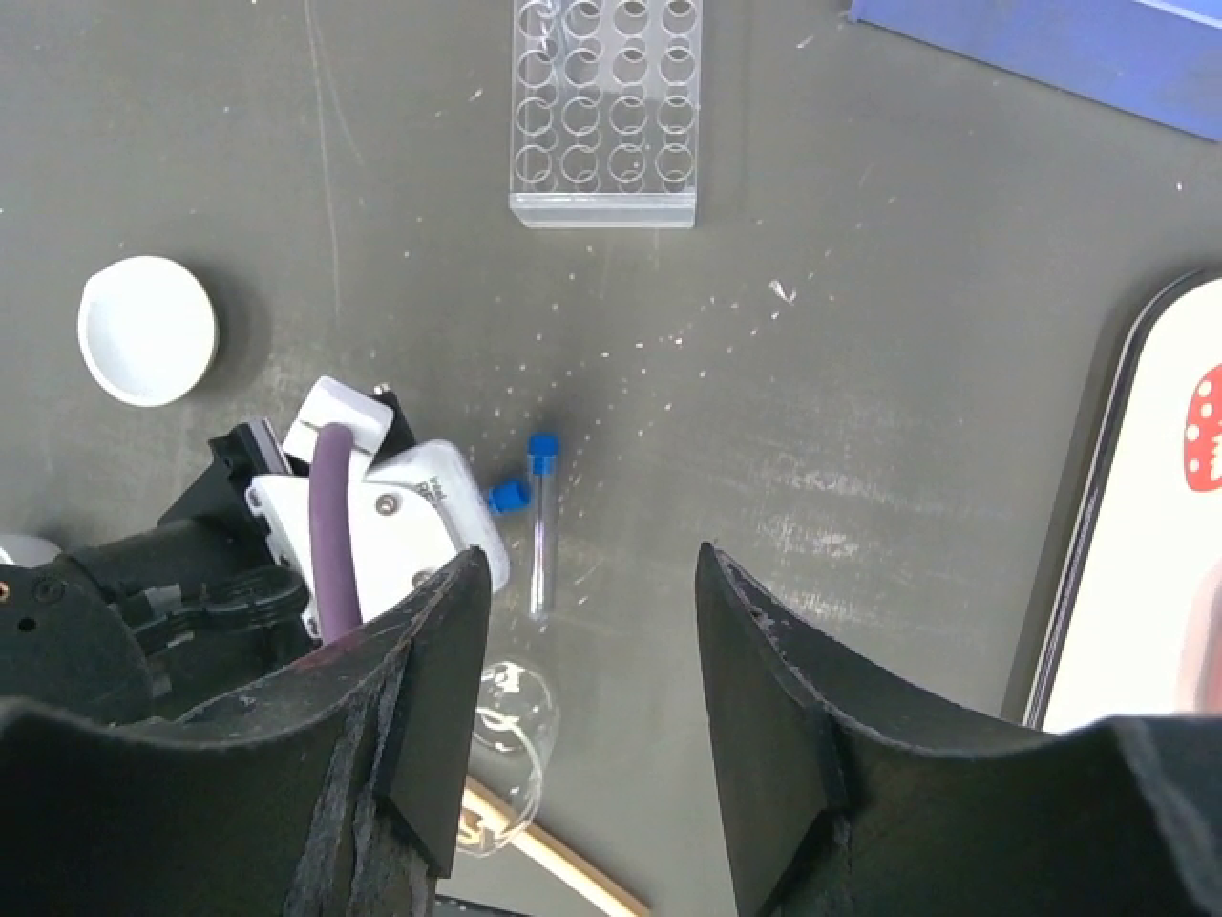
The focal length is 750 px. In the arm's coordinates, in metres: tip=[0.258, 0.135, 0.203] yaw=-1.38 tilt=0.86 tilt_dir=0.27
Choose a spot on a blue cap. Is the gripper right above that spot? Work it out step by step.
Blue cap: at (506, 497)
Going straight down, the gripper lands at: (636, 503)
Gap right in the picture ≈ -0.057 m
Gap up in the picture ≈ 0.003 m
Picture right, in the arm's axes = (cos(yaw), sin(yaw)) = (cos(-1.38), sin(-1.38)) = (0.190, -0.982)
Picture up, in the arm's axes = (-sin(yaw), cos(yaw)) = (0.982, 0.190)
Move = gap right * picture right + gap up * picture up = -0.057 * (0.190, -0.982) + 0.003 * (0.982, 0.190) = (-0.008, 0.057) m
Target = tip + move = (0.258, 0.135) + (-0.008, 0.057) = (0.250, 0.192) m
Distance to move = sqrt((-0.008)^2 + 0.057^2) = 0.058 m
Lined up (within 0.02 m)? 0.058 >= 0.02, so no
